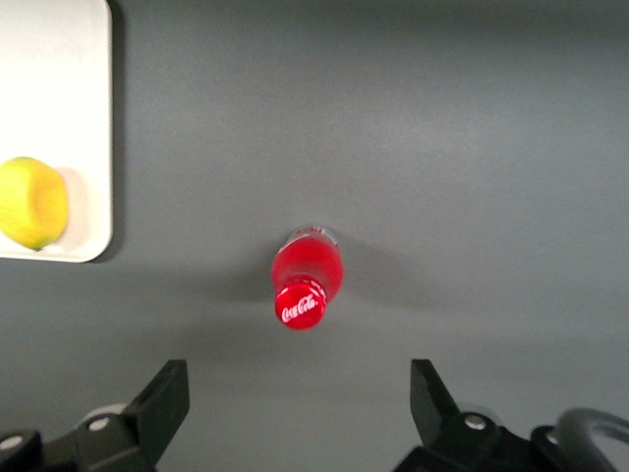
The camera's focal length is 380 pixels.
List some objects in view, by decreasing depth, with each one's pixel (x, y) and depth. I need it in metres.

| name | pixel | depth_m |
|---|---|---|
| white tray | [55, 55] | 0.349 |
| yellow lemon | [34, 207] | 0.323 |
| red coca-cola bottle | [278, 264] | 0.256 |

